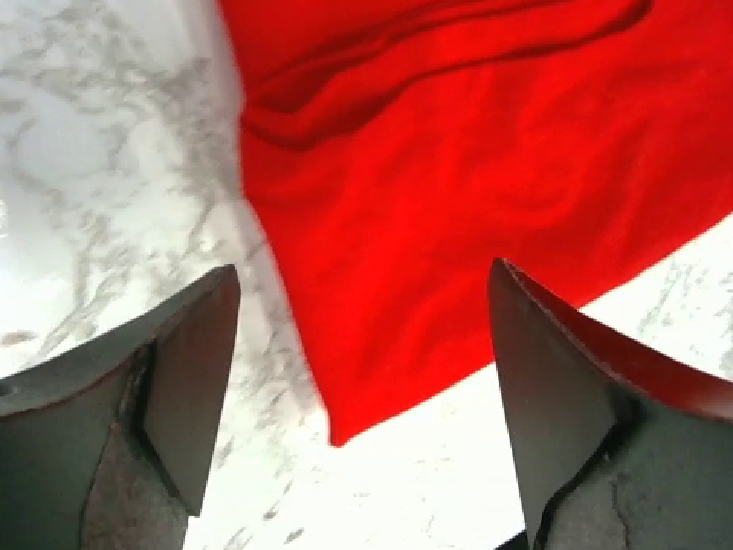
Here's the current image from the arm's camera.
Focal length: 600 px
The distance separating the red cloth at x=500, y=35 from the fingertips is 10 centimetres.
